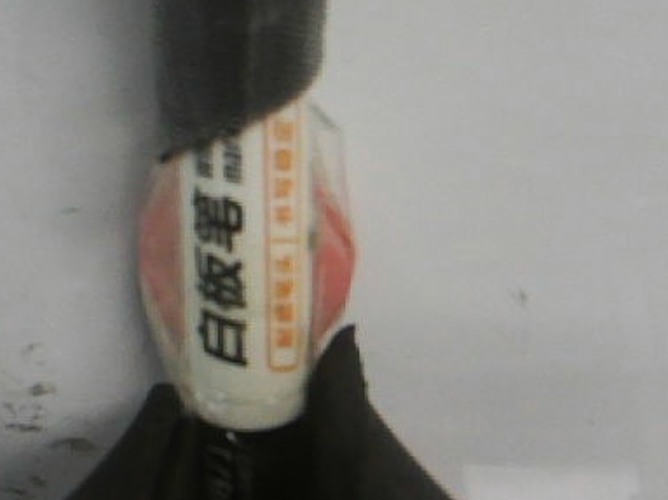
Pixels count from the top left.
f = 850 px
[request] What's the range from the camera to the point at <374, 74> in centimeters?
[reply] 12.1 centimetres.
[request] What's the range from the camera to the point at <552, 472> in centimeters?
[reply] 15.2 centimetres.
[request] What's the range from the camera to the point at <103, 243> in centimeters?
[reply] 12.5 centimetres.
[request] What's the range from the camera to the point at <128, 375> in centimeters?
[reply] 13.4 centimetres.
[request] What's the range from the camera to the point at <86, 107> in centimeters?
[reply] 11.7 centimetres.
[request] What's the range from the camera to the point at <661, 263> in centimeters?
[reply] 13.8 centimetres.
